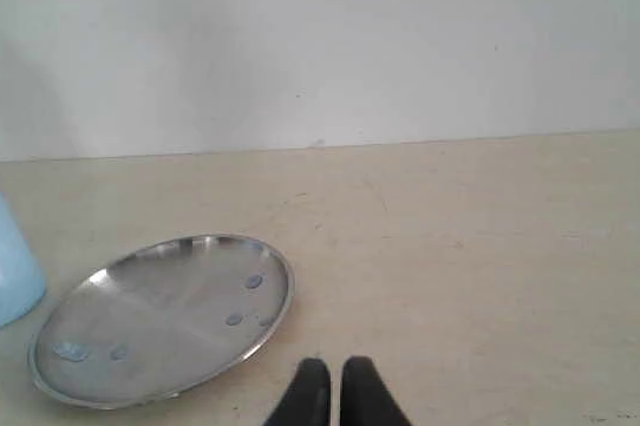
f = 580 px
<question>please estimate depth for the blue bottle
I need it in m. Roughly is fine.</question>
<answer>~0.48 m.</answer>
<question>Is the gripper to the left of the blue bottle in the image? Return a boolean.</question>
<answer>False</answer>
